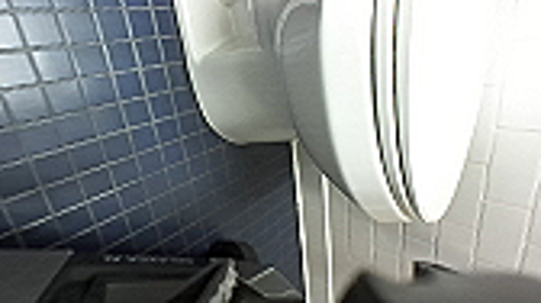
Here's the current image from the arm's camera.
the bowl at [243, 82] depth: 21.0 in
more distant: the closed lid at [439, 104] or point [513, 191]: Point [513, 191]
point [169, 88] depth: 23.3 in
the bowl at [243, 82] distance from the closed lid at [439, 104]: 12.7 in
